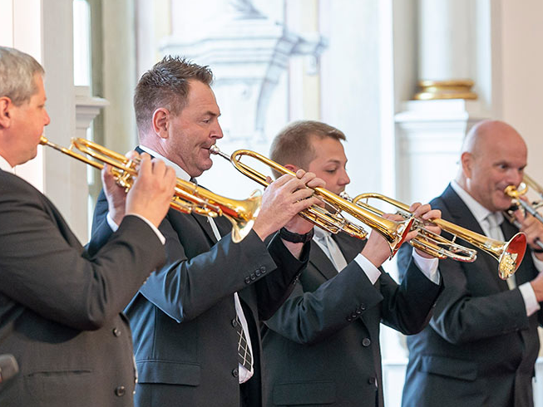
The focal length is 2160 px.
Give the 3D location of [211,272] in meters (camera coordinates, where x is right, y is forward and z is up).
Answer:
(-0.17, 6.15, -0.20)

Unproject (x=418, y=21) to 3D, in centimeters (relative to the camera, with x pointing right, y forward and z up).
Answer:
(86, 1268, 107)

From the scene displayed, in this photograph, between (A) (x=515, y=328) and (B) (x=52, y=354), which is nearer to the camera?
(B) (x=52, y=354)

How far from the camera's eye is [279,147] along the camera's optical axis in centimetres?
840

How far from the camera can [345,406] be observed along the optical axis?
24.9 feet

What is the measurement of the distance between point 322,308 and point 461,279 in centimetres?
157

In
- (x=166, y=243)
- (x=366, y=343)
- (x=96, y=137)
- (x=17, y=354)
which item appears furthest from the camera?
(x=96, y=137)

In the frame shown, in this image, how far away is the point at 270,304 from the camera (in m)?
7.06

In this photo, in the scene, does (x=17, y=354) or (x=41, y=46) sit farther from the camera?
(x=41, y=46)

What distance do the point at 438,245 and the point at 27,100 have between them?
2962 millimetres

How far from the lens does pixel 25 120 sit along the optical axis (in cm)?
524

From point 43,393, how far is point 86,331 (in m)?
0.24

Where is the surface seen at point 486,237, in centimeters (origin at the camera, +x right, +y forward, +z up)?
(86, 859, -13)

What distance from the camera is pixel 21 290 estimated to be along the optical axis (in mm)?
4971

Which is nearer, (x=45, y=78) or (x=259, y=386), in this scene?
(x=259, y=386)

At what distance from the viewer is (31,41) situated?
28.0ft

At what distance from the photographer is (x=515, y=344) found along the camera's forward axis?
8.78m

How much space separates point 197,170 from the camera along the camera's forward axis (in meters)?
6.93

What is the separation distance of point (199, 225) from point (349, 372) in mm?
1030

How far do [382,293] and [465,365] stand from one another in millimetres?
632

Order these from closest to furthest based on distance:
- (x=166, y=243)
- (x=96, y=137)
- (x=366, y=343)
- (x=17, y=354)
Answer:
(x=17, y=354) < (x=166, y=243) < (x=366, y=343) < (x=96, y=137)

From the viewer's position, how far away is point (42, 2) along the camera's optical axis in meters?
8.52

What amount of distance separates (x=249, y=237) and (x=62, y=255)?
1272 mm
